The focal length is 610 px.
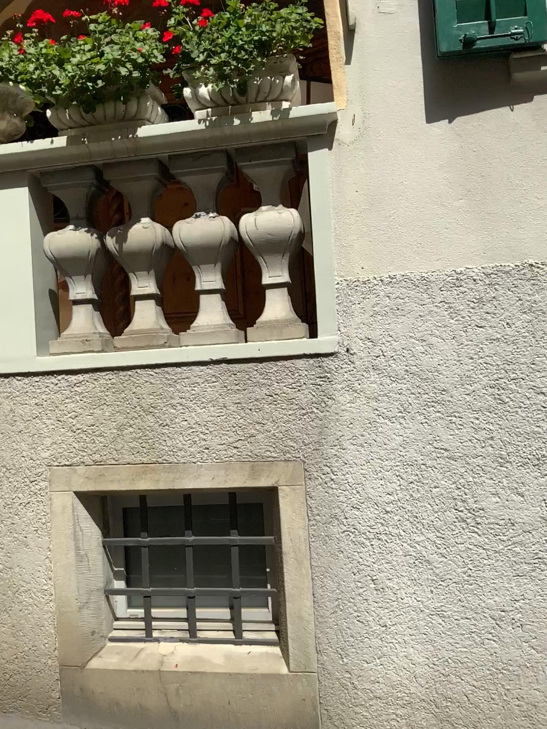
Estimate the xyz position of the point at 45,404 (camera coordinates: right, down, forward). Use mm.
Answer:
(-937, 172, 2490)

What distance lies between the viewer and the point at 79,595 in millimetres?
2459

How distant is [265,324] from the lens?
8.09 feet

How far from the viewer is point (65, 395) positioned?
248 centimetres

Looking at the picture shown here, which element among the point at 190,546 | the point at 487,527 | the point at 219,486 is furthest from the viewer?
the point at 190,546

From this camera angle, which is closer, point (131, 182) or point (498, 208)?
point (498, 208)

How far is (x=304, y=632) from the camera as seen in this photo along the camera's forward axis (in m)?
2.30

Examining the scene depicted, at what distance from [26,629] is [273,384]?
1.42 metres

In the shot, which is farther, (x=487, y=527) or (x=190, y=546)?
(x=190, y=546)

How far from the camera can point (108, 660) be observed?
8.00 feet

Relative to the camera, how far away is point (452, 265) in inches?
88.2

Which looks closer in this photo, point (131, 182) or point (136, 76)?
point (136, 76)

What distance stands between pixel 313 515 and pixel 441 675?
2.38ft

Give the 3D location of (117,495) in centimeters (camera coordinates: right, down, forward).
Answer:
(-67, 56, 258)

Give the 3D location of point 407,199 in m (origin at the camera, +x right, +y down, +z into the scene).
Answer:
(0.50, -0.61, 2.27)

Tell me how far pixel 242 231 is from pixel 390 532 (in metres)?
1.28

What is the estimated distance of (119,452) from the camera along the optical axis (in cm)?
244

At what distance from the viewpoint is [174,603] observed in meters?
2.58

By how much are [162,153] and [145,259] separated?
414 mm

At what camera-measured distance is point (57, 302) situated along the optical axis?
8.43 feet

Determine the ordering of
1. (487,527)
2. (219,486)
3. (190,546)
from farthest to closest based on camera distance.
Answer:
(190,546), (219,486), (487,527)

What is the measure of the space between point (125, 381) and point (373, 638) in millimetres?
1363

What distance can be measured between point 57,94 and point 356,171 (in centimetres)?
121
